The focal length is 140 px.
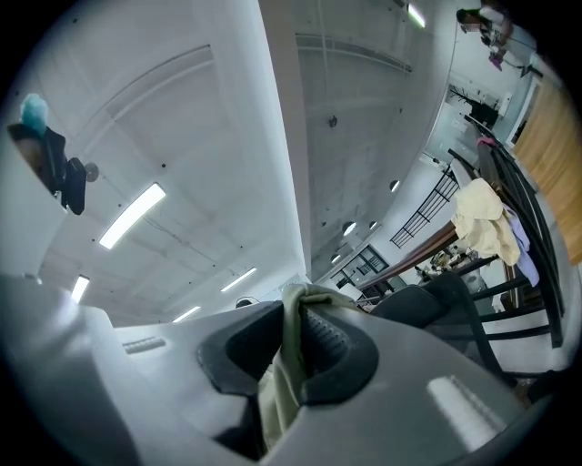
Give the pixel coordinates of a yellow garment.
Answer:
(482,223)

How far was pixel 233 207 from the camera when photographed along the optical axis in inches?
112.64

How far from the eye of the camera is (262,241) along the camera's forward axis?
4.32m

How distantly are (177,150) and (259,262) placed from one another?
393.9 cm

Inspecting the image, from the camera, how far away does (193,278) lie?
3.60 meters

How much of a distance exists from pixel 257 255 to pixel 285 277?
1.22 m

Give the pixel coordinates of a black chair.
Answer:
[436, 305]

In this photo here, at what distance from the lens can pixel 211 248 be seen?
3301 mm

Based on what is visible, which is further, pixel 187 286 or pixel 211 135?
pixel 187 286

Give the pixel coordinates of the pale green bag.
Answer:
(277, 401)

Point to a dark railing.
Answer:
[532, 247]

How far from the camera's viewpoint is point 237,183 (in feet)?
8.24

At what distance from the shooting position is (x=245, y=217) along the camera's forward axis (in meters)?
3.28

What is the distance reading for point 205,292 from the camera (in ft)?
13.87

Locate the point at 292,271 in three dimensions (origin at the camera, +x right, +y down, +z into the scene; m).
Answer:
(0.031, 1.354, 4.646)

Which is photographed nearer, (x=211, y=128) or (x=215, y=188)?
(x=211, y=128)

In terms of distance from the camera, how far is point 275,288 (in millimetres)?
4421

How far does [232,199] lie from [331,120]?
2387 millimetres

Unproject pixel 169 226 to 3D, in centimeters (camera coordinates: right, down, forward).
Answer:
(-241.8, -12.7, 220.4)

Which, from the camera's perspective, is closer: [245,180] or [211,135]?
[211,135]

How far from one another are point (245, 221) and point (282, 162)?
238.7 centimetres
